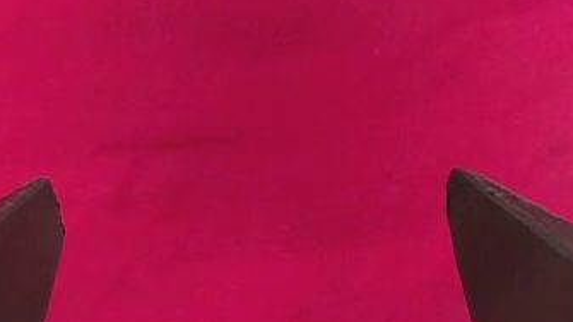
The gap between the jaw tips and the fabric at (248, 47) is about 13.7 cm.
